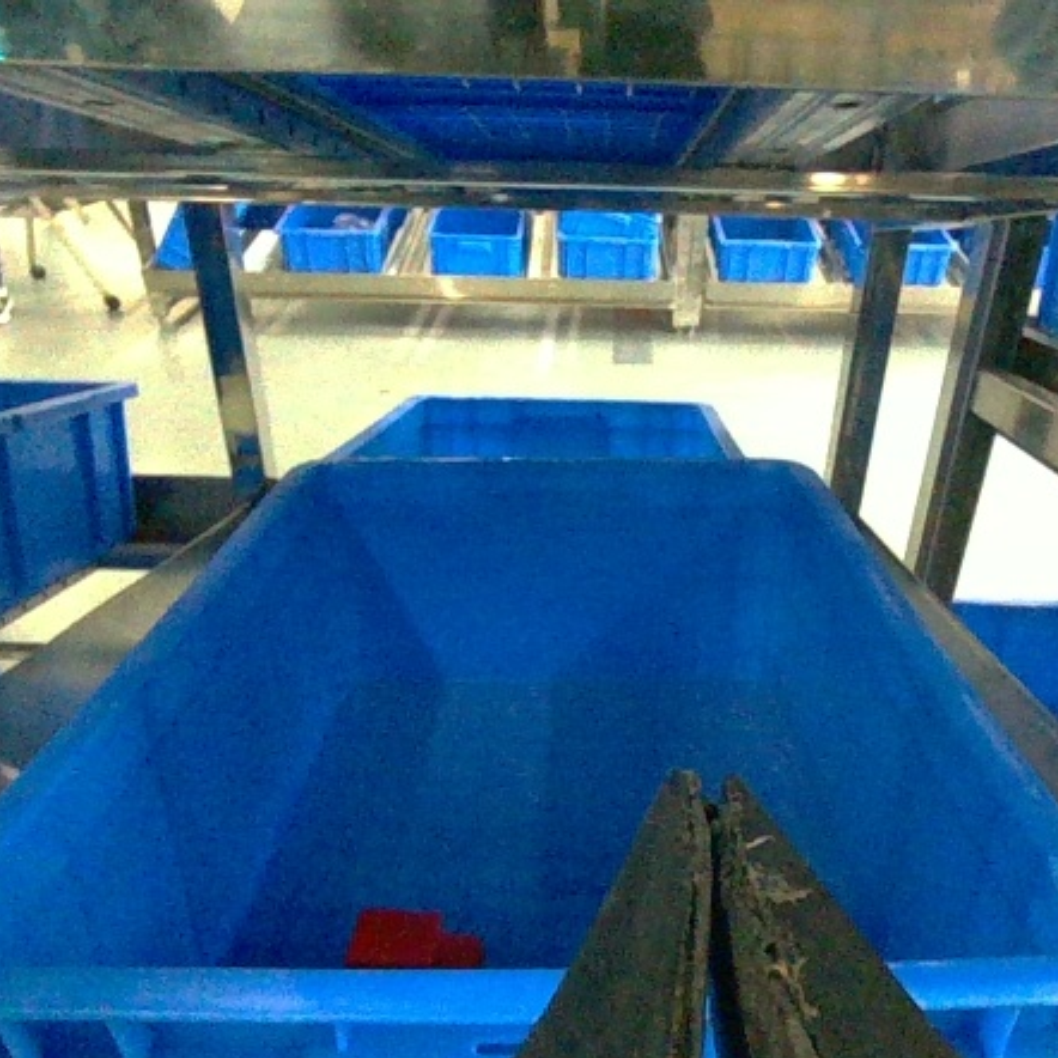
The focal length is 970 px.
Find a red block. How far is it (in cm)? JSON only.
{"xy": [410, 941], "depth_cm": 39.1}
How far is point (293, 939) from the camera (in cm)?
45.8
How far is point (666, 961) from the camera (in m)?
0.073
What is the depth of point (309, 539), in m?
0.572
